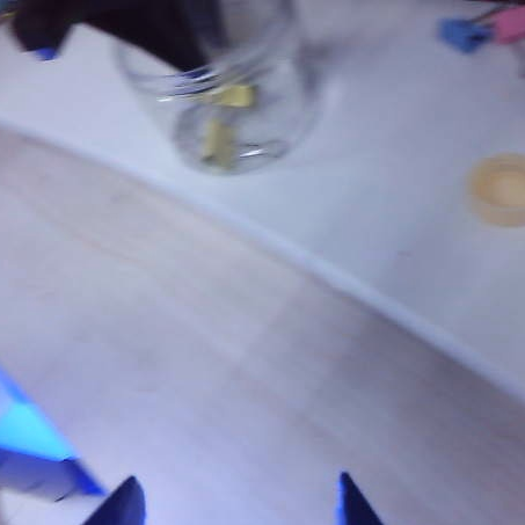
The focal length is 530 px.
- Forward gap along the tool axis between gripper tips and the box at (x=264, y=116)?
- Looks like 10.3 in.
